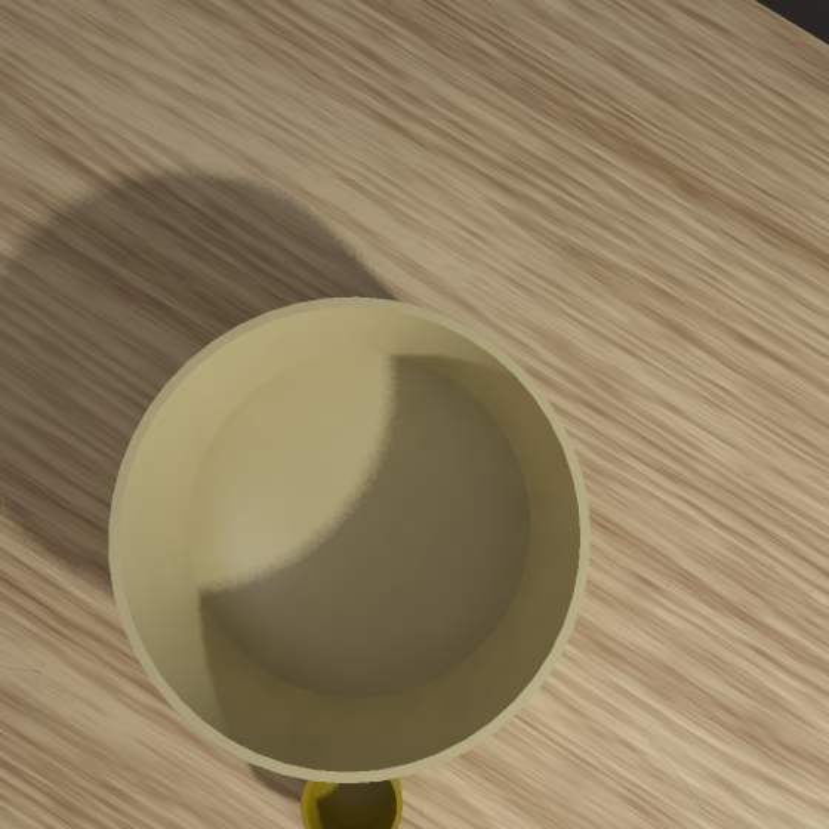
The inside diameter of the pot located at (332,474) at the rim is 7.7in.
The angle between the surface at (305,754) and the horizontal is 89°.
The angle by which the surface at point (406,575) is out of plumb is 90°.
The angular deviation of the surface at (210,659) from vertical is 1°.
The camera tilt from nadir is 6°.
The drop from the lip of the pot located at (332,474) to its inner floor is 4.1in.
